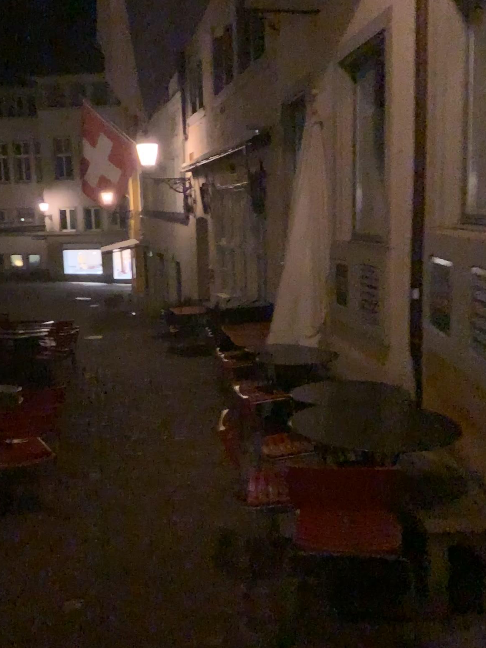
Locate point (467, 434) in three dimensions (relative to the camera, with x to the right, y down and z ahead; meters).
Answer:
(1.16, 0.57, 3.49)

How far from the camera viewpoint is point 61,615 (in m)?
3.04

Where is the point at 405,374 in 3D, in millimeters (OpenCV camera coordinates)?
(1166, 364, 4832)

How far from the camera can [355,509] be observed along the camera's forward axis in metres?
2.56

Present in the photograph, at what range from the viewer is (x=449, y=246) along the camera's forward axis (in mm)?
3689

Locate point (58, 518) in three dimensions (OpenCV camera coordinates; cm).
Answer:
(-114, 120, 415)

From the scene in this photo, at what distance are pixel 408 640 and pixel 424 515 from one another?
0.49 metres

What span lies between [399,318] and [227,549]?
2.13 meters

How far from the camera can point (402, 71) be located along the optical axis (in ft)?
15.0

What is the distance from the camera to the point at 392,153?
4.80m

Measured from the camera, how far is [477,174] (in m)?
3.67

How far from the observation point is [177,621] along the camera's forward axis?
2.93m

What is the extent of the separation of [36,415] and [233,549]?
56.4 inches

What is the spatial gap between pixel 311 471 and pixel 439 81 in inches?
96.8

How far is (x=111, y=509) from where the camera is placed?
14.1 ft

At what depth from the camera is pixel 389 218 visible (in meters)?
4.88
